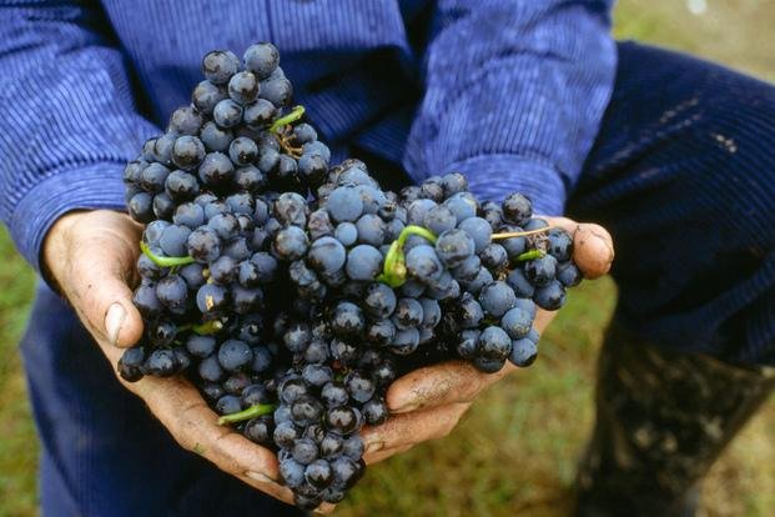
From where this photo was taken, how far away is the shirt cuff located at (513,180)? 26.2 inches
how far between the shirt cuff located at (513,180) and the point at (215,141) 7.6 inches
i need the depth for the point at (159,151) 21.1 inches
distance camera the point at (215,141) 21.1 inches
